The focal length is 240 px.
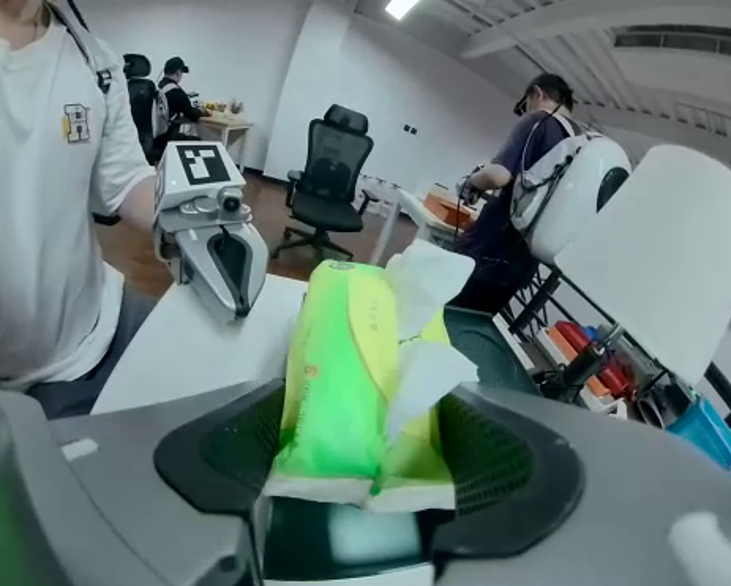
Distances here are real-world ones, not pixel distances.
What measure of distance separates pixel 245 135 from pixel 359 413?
367.3 cm

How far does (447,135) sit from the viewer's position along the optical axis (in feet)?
9.36

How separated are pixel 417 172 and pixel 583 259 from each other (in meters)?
3.49

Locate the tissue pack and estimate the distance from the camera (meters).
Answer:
(354, 381), 0.087 meters

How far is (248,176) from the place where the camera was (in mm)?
2923

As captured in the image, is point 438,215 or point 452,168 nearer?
point 438,215

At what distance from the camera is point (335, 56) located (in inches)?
82.35

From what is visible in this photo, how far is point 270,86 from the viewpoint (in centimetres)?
228.3

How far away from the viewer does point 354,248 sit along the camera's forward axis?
7.694 feet

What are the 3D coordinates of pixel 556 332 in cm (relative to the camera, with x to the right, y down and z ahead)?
(40.9, 9.3, 43.7)

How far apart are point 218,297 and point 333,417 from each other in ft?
0.54

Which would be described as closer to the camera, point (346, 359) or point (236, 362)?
point (346, 359)

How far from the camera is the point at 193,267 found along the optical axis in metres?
0.19

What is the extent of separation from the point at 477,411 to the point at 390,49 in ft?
12.21

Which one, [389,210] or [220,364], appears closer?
[220,364]

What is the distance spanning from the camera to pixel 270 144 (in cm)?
266.2

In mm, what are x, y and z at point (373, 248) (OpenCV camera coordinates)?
(84, -465, 2474)

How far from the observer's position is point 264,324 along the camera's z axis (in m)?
0.27
